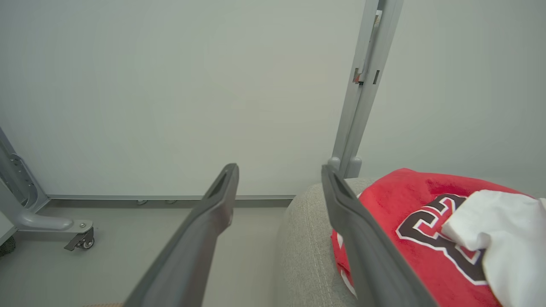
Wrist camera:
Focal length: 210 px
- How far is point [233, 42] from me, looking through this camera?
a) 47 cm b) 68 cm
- a)
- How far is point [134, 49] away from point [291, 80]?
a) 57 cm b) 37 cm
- b)
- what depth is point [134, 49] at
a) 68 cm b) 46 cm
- b)
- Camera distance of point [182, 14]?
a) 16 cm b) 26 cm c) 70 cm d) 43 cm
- d)
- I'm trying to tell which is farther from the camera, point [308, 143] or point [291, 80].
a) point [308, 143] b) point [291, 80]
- a)
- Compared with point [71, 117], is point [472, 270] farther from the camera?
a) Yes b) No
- b)
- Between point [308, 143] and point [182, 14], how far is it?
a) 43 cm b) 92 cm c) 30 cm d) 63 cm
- a)
